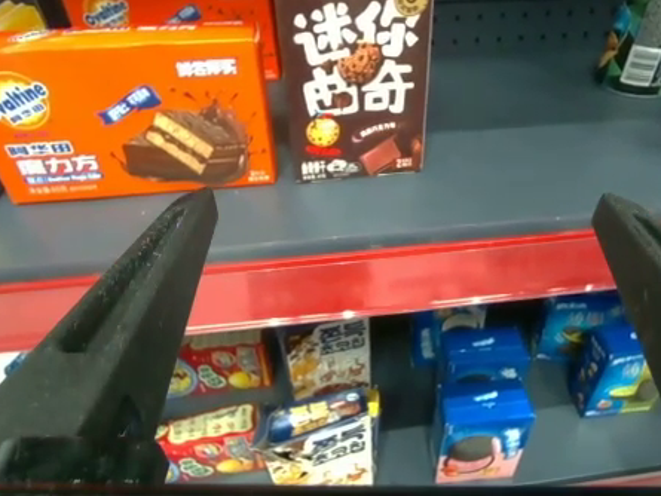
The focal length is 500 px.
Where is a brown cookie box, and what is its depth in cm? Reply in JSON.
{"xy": [355, 70], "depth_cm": 29.8}
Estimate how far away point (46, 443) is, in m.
0.064
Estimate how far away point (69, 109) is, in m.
0.285
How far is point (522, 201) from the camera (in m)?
0.329
